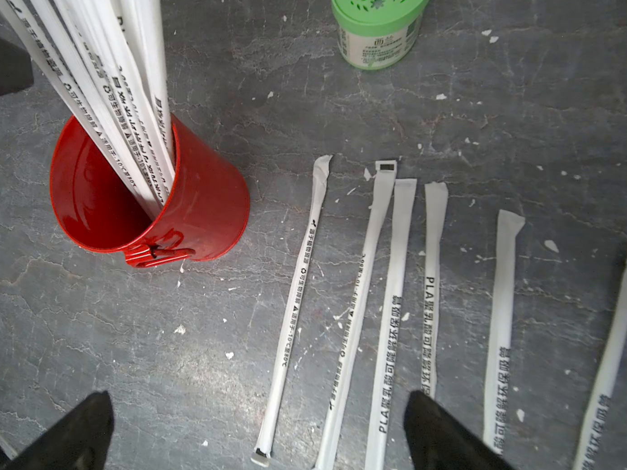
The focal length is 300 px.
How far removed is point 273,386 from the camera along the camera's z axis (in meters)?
0.241

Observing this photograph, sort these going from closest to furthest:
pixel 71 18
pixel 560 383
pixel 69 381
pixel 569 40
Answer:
pixel 71 18
pixel 560 383
pixel 569 40
pixel 69 381

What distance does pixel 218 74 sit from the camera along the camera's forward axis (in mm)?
284

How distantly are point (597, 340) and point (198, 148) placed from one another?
273mm

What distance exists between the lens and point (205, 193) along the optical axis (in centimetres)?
18.3

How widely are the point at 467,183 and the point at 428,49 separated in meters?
0.105

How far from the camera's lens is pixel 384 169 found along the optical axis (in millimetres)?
249

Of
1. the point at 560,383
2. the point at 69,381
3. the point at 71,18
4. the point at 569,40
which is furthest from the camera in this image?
the point at 69,381

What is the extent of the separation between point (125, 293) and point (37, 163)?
19.6 cm

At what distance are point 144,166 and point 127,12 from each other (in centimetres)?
9.5

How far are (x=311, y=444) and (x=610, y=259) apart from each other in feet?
0.758

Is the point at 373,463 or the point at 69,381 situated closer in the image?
the point at 373,463

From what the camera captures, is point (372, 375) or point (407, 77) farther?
point (407, 77)

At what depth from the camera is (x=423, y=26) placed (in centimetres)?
26.0

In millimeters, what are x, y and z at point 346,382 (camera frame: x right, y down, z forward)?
(23, 104, 237)

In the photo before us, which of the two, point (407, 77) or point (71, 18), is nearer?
point (71, 18)

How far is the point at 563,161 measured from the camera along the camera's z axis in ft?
0.777

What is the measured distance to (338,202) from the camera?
25.4 centimetres

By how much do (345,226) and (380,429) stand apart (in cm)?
14.0

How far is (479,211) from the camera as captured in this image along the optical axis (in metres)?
0.240

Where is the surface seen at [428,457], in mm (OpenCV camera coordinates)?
(30, 56, 89)

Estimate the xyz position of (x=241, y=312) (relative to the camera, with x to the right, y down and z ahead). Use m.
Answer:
(-0.064, 0.062, 0.255)

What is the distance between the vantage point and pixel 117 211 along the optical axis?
20.6cm
